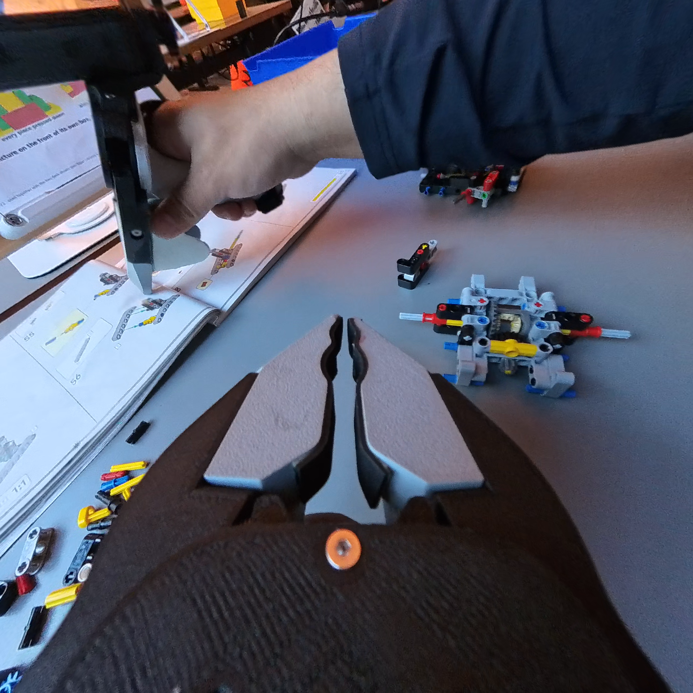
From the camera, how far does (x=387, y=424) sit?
0.256 ft

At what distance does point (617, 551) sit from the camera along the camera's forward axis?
0.13 metres

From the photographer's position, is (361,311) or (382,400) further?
(361,311)

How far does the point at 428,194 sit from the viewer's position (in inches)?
12.48

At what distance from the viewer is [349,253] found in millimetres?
284

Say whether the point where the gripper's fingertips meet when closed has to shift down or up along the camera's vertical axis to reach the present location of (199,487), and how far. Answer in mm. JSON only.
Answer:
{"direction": "down", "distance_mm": 46}

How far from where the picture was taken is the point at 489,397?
7.01 inches

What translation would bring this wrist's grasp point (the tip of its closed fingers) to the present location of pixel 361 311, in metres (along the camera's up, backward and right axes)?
(0.014, -0.085, 0.013)

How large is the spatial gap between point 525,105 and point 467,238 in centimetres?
12.0

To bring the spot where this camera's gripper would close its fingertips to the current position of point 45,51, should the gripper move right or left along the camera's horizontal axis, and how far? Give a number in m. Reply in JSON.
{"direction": "left", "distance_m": 0.137}

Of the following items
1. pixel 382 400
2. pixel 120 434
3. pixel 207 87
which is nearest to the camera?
pixel 382 400

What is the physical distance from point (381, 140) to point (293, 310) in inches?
5.42

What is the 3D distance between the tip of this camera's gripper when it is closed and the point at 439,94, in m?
0.13

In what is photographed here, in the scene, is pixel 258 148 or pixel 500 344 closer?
pixel 500 344

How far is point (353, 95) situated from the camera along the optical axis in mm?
162

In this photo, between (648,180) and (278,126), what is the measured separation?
13.03 inches

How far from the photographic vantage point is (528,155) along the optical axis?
0.17m

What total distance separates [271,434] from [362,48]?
199mm

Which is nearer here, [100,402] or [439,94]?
[439,94]

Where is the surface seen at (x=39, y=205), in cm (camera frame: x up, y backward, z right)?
(14.1, -29.2, -30.8)

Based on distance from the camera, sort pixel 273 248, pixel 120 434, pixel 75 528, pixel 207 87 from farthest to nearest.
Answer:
pixel 207 87 → pixel 273 248 → pixel 120 434 → pixel 75 528

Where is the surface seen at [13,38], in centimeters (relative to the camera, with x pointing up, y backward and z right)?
(13.4, -12.6, -14.4)

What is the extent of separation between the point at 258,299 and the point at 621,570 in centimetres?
28.3

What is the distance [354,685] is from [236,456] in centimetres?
4.6

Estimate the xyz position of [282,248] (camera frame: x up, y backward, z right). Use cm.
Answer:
(10.0, -29.8, -6.6)

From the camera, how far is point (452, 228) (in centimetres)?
27.8

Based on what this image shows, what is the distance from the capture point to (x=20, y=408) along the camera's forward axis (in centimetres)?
22.5
